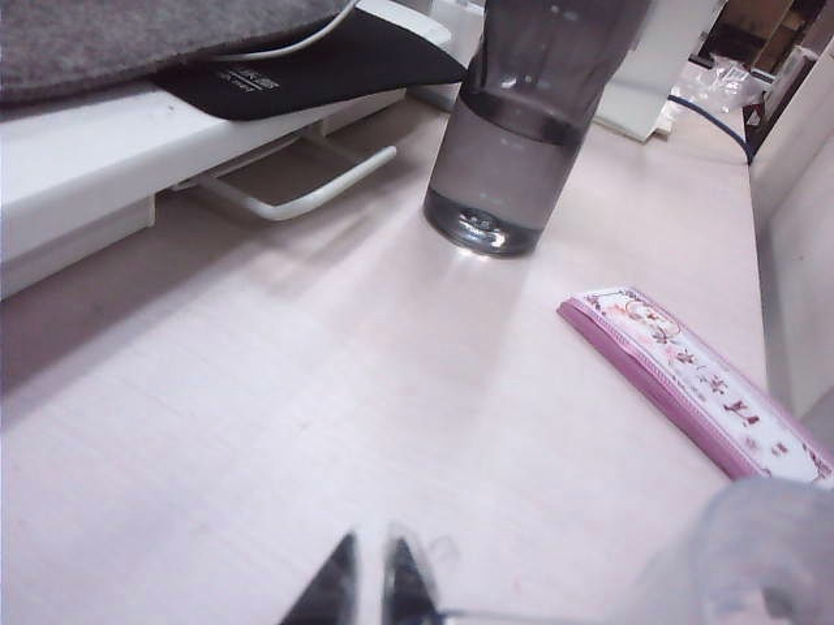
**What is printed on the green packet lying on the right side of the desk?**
The packet is pink and white, not green; it bears dark characters and a floral design.

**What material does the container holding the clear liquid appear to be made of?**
It appears to be made of translucent, grey-tinted plastic.

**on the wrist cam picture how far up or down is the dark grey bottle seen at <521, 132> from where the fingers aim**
up 2 cm

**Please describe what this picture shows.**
The picture shows a pale desktop with a translucent grey bottle partly filled with liquid, a long pink and white packet, and a white raised stand with dark mats on it, with dark gripper tips at the bottom edge.

